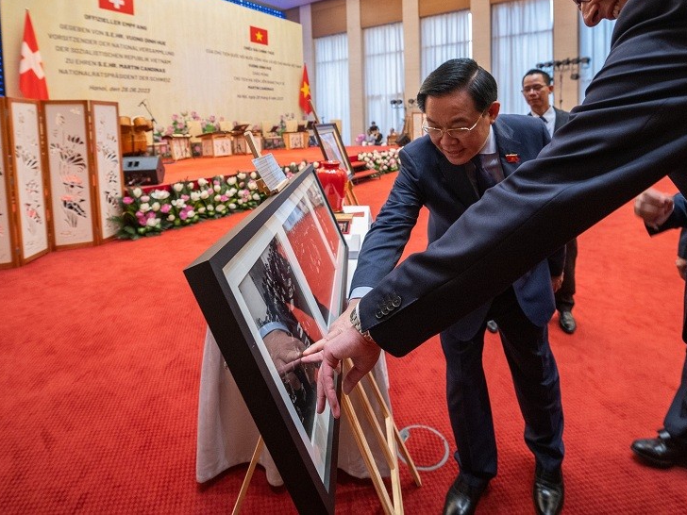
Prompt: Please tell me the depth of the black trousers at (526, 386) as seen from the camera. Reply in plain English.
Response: The black trousers at (526, 386) appears at a camera distance of 199.6 cm.

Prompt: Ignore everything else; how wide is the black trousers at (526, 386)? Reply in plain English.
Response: The black trousers at (526, 386) is approximately 40.1 cm in width.

